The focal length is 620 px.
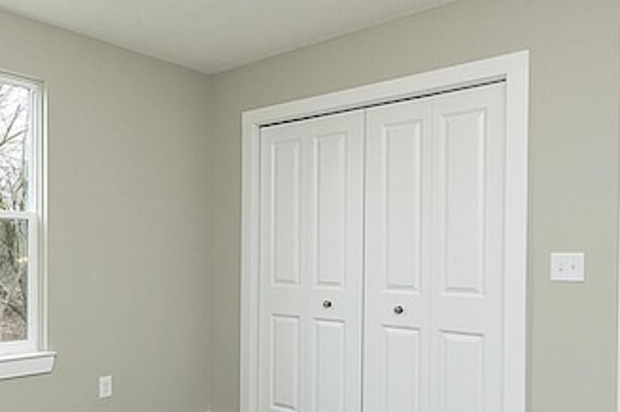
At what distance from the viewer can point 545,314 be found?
2914 mm

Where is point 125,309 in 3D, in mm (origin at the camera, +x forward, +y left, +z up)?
(3633, 1133, -631)

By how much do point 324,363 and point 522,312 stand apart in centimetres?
122

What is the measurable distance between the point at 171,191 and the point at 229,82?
2.81 ft

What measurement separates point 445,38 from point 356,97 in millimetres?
539

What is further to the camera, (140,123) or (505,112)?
(140,123)

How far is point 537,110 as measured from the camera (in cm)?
302

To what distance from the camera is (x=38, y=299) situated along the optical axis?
3.18 meters

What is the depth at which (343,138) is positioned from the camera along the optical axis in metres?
3.70

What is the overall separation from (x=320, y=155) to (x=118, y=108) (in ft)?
4.10

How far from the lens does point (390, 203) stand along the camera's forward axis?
137 inches

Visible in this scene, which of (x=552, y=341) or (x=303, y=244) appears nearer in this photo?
(x=552, y=341)

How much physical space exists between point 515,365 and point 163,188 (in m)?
2.27

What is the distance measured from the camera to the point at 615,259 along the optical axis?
277 cm

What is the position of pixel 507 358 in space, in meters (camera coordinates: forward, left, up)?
(2.99, -0.89, -0.71)

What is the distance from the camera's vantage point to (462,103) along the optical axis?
328cm

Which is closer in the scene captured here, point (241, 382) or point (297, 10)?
point (297, 10)

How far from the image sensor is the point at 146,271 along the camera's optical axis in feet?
12.4

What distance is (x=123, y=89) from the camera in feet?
12.2

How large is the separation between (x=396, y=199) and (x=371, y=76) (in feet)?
2.25

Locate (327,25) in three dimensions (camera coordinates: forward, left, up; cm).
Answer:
(352, -7, 97)
